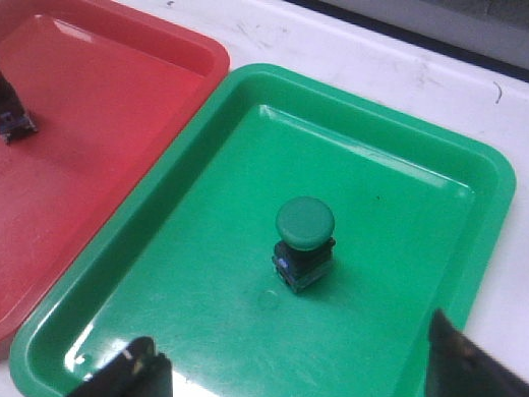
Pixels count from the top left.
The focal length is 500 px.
Say how far the tool tip is from the green button. Report lengths in m. Round it. Answer in JSON.
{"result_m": 0.20}

